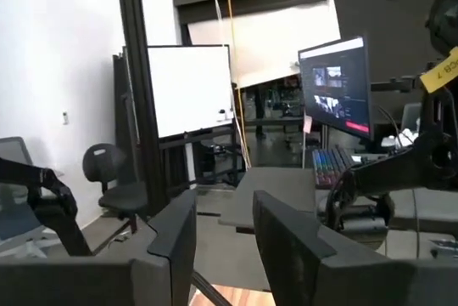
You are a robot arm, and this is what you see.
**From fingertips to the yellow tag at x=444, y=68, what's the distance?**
8.2 in

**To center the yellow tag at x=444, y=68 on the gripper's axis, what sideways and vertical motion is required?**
6.7 in right / 1.7 in up

